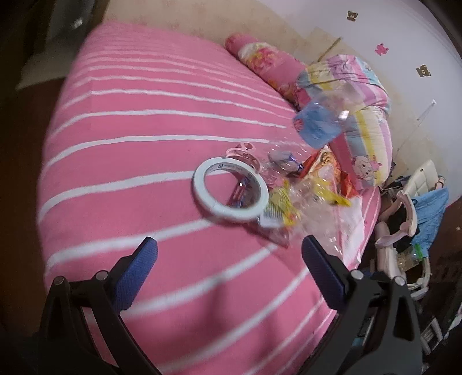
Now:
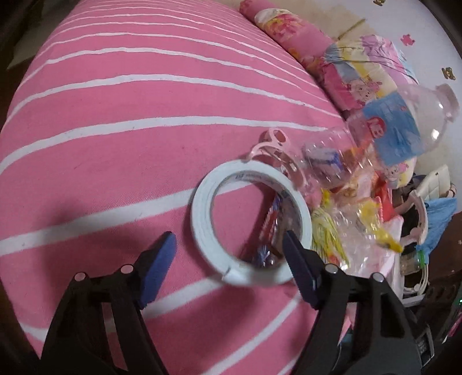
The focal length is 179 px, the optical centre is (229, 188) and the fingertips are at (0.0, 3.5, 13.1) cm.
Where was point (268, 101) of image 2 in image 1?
[243, 125]
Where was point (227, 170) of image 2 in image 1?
[213, 162]
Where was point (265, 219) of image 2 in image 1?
[236, 189]
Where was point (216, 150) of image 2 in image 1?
[207, 152]
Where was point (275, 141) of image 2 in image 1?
[244, 148]
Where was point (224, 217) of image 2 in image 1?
[213, 187]
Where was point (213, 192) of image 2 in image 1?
[205, 171]
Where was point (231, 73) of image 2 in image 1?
[216, 108]
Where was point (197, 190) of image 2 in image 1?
[196, 171]
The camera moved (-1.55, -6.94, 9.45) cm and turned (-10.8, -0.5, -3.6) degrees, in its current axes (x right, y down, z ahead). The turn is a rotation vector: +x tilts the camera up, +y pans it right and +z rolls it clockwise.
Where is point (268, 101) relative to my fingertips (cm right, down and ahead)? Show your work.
Same point in image 1: (243, 125)
Lens distortion: too large to triangulate
Depth by eye ≈ 24.8 cm
Right of the camera ≈ 6.0 cm
Down from the camera ≈ -13.5 cm
Offset = (right, down, depth) − fingertips = (6.0, -13.5, 24.8) − (0.0, 3.5, 13.1) = (6.0, -17.0, 11.7) cm
Would closing now pinch that exact spot? no
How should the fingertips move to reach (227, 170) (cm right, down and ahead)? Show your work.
Same point in image 1: (213, 162)
Lens distortion: small
Corrected for the turn = (213, 162) rotated by (10.8, 0.5, 3.6) degrees = (217, 125)
Shift in y = 125 − 170 = -45 px
Pixels from centre = 125 − 188 = -63 px
Depth = (focal length × move down − pixels from centre × move ahead) ÷ shift = (179 × (-6.94) − (-63) × 9.45) ÷ (-45) = (-1242.26 − (-595.35)) ÷ (-45) = -646.91 ÷ (-45) = 14.4 cm
Right of the camera = (x − centre x) × depth ÷ focal length = (227 − 229) × 14.4 ÷ 179 = -0.2 cm
Down from the camera = (y − centre y) × depth ÷ focal length = (170 − 188) × 14.4 ÷ 179 = -1.4 cm
Offset = (right, down, depth) − fingertips = (-0.2, -1.4, 14.4) − (0.0, 3.5, 13.1) = (-0.2, -4.9, 1.3) cm
Would closing now pinch that exact spot? no
